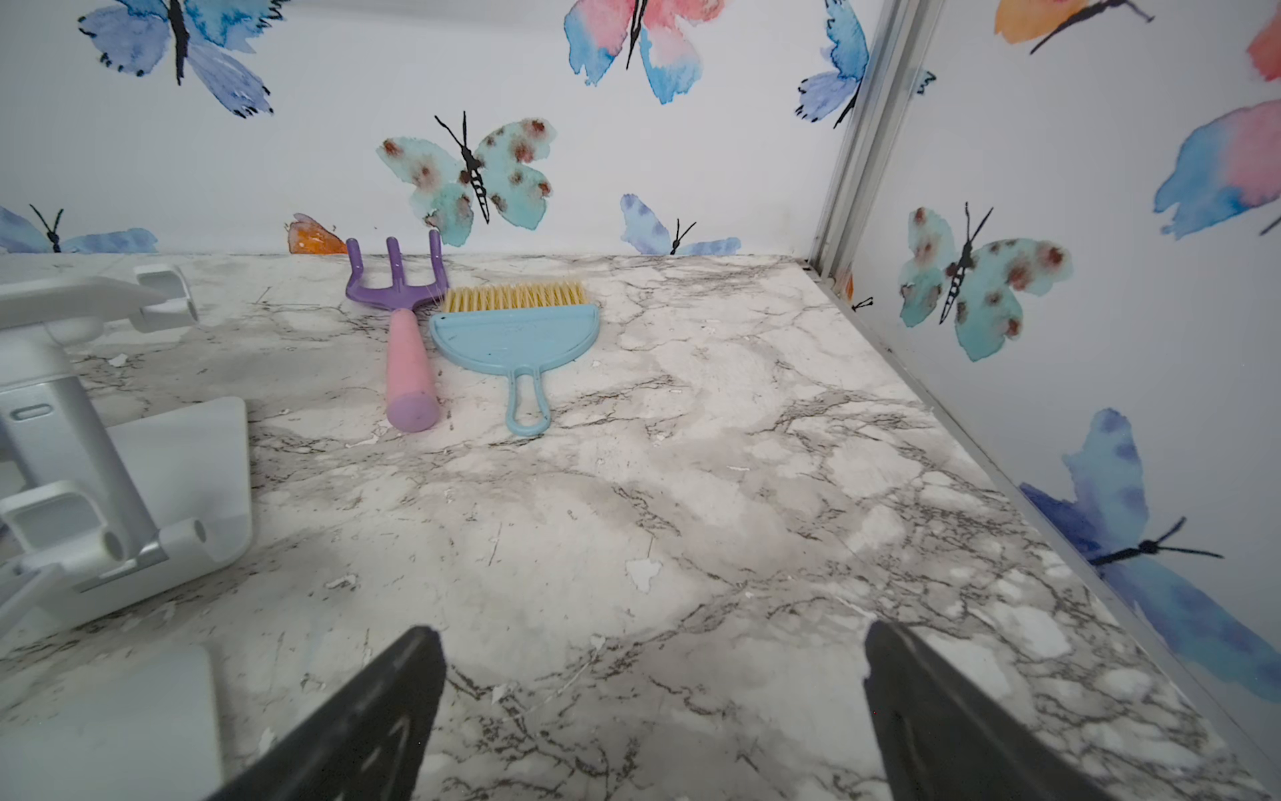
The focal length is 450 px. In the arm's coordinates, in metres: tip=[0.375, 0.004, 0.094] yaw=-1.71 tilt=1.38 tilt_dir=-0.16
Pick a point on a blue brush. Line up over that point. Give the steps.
Blue brush: at (515, 332)
Going straight down, the gripper lands at: (622, 785)
Gap right in the image: about -0.089 m
Gap up in the image: about 0.239 m
Image right, in the arm's axes = (cos(yaw), sin(yaw)) = (cos(-1.71), sin(-1.71)) = (-0.139, -0.990)
Image up, in the arm's axes = (-sin(yaw), cos(yaw)) = (0.990, -0.139)
Move = gap right * image right + gap up * image up = -0.089 * (-0.139, -0.990) + 0.239 * (0.990, -0.139) = (0.249, 0.055) m
Target = tip + move = (0.375, 0.004) + (0.249, 0.055) = (0.624, 0.059) m
Length of the move = sqrt(0.249^2 + 0.055^2) = 0.255 m
Lined up before the move (within 0.02 m)? 0.255 >= 0.02, so no
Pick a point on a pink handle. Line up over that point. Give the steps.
Pink handle: at (408, 348)
Going straight down, the gripper lands at: (622, 785)
Gap right in the image: about -0.142 m
Gap up in the image: about 0.189 m
Image right, in the arm's axes = (cos(yaw), sin(yaw)) = (cos(-1.71), sin(-1.71)) = (-0.139, -0.990)
Image up, in the arm's axes = (-sin(yaw), cos(yaw)) = (0.990, -0.139)
Move = gap right * image right + gap up * image up = -0.142 * (-0.139, -0.990) + 0.189 * (0.990, -0.139) = (0.207, 0.114) m
Target = tip + move = (0.375, 0.004) + (0.207, 0.114) = (0.582, 0.118) m
Length of the move = sqrt(0.207^2 + 0.114^2) = 0.236 m
Lined up before the move (within 0.02 m)? 0.236 >= 0.02, so no
